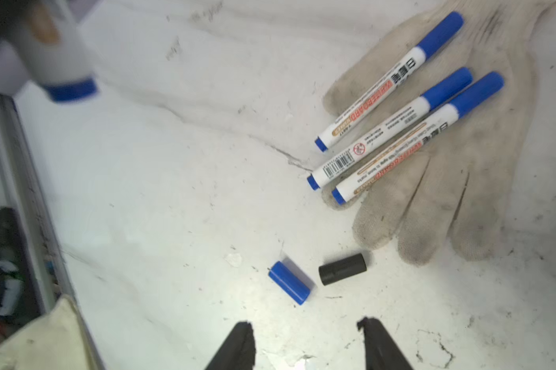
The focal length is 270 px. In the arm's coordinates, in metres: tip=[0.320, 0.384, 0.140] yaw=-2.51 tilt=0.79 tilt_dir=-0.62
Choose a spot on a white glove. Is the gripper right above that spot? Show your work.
White glove: pixel (458, 174)
Going straight down, the gripper lands at: (347, 295)
Offset right in the image ~ 0.083 m
Offset up in the image ~ 0.078 m
Image right, in the arm's axes = (cos(yaw), sin(yaw)) = (cos(-2.51), sin(-2.51)) = (-0.807, -0.590)
Image up, in the arm's axes = (-sin(yaw), cos(yaw)) = (0.590, -0.807)
Move = offset right * image right + offset up * image up = 0.083 * (-0.807, -0.590) + 0.078 * (0.590, -0.807) = (-0.021, -0.112) m
Goal = tip + move = (0.320, 0.384) + (-0.021, -0.112) = (0.299, 0.272) m
Distance to move = sqrt((-0.021)**2 + (-0.112)**2) = 0.114 m
Lined up (within 0.02 m)? 0.114 >= 0.02, so no
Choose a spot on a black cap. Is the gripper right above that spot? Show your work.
Black cap: pixel (337, 271)
Going straight down, the gripper lands at: (347, 295)
Offset right in the image ~ -0.005 m
Offset up in the image ~ 0.016 m
Image right, in the arm's axes = (cos(yaw), sin(yaw)) = (cos(-2.51), sin(-2.51)) = (-0.807, -0.590)
Image up, in the arm's axes = (-sin(yaw), cos(yaw)) = (0.590, -0.807)
Move = offset right * image right + offset up * image up = -0.005 * (-0.807, -0.590) + 0.016 * (0.590, -0.807) = (0.013, -0.010) m
Goal = tip + move = (0.320, 0.384) + (0.013, -0.010) = (0.333, 0.374) m
Distance to move = sqrt(0.013**2 + (-0.010)**2) = 0.016 m
Lined up (within 0.02 m)? 0.016 < 0.02, so yes
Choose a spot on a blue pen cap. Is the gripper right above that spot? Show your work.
Blue pen cap: pixel (479, 92)
Going straight down, the gripper lands at: (347, 295)
Offset right in the image ~ 0.101 m
Offset up in the image ~ 0.128 m
Image right, in the arm's axes = (cos(yaw), sin(yaw)) = (cos(-2.51), sin(-2.51)) = (-0.807, -0.590)
Image up, in the arm's axes = (-sin(yaw), cos(yaw)) = (0.590, -0.807)
Move = offset right * image right + offset up * image up = 0.101 * (-0.807, -0.590) + 0.128 * (0.590, -0.807) = (-0.006, -0.163) m
Goal = tip + move = (0.320, 0.384) + (-0.006, -0.163) = (0.314, 0.221) m
Distance to move = sqrt((-0.006)**2 + (-0.163)**2) = 0.163 m
Lined up (within 0.02 m)? 0.163 >= 0.02, so no
